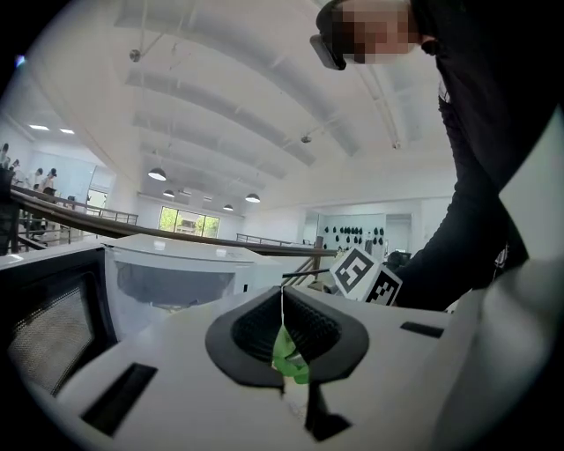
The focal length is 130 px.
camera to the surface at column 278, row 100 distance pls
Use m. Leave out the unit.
2.08
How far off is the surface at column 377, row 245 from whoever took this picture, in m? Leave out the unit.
3.82
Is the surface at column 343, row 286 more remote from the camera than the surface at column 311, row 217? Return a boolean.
False
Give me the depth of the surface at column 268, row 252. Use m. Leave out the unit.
0.90
